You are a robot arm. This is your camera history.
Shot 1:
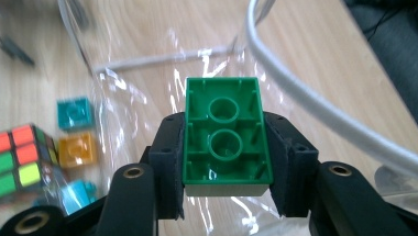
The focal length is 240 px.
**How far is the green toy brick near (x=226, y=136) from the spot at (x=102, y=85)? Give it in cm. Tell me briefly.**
My estimate is 24.9 centimetres.

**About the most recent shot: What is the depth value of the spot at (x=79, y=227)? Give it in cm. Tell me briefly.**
Around 6.0 centimetres.

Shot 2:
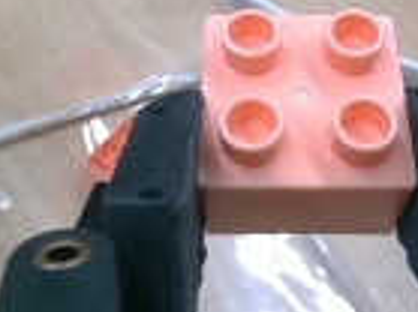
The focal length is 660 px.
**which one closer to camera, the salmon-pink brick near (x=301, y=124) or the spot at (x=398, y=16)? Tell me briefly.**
Going with the salmon-pink brick near (x=301, y=124).

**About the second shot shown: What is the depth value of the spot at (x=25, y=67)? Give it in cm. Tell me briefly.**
41.8 centimetres or so.

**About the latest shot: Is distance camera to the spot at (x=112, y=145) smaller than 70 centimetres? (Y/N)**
Y.

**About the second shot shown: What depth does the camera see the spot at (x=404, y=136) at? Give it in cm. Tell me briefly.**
Its depth is about 9.6 centimetres.

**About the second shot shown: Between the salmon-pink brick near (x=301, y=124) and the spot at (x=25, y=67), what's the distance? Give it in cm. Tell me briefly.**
They're about 34.9 centimetres apart.

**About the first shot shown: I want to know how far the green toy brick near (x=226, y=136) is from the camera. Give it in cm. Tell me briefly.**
Estimated at 9.4 centimetres.

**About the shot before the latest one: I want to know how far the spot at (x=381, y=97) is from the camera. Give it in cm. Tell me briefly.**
About 35.8 centimetres from the camera.

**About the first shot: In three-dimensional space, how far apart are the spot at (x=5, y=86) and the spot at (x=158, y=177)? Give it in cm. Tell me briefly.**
It's about 31.0 centimetres.

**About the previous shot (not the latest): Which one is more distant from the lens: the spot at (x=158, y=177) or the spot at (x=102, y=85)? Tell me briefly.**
The spot at (x=102, y=85), it's more distant.

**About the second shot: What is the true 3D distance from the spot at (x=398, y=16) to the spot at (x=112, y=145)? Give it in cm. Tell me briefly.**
Looks like 25.4 centimetres.

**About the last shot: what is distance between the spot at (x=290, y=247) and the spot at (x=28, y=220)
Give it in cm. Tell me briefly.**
Roughly 13.9 centimetres.

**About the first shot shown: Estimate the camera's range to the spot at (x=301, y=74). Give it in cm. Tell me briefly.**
34.9 centimetres, roughly.

